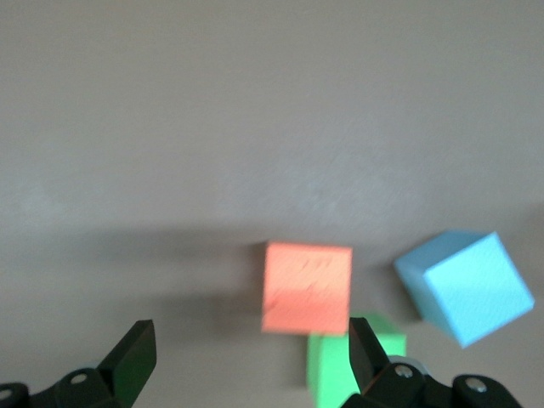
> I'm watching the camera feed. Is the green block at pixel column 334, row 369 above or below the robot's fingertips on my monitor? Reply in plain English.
The green block at pixel column 334, row 369 appears below the robot's fingertips in the frame.
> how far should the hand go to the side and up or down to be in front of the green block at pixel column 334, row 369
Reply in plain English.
Slide 5.4 cm to the right and 6.3 cm down.
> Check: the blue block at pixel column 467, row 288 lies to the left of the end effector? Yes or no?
no
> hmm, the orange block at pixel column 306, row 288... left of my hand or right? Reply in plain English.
The answer is right.
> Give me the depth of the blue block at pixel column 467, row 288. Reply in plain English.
It's 23.4 cm away.
